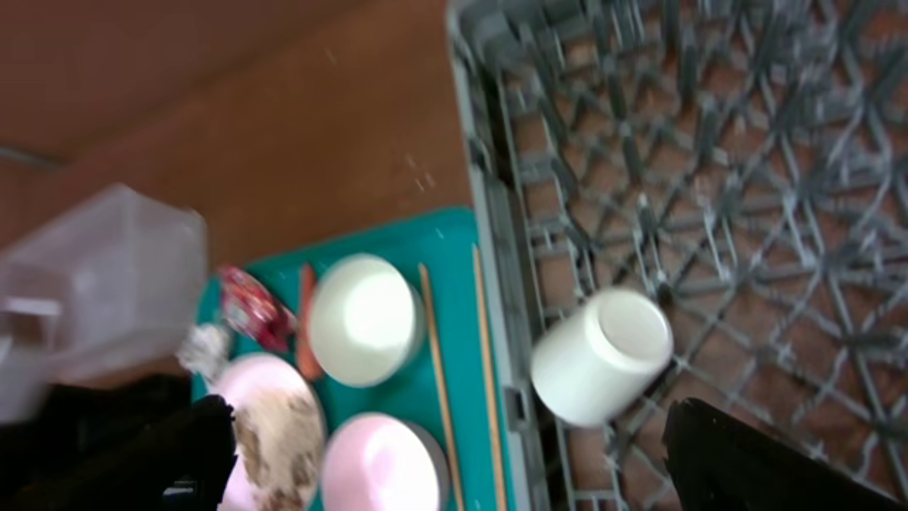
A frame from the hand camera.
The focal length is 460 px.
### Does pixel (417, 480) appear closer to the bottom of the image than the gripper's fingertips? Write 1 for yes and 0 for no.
1

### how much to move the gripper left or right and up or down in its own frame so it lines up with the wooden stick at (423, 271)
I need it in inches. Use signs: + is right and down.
-1.1, 5.4

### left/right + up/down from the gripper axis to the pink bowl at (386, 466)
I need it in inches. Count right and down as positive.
-2.4, 11.4

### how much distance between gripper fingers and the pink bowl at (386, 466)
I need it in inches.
14.9

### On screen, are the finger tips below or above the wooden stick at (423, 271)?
below

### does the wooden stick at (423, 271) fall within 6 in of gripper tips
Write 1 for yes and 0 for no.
0

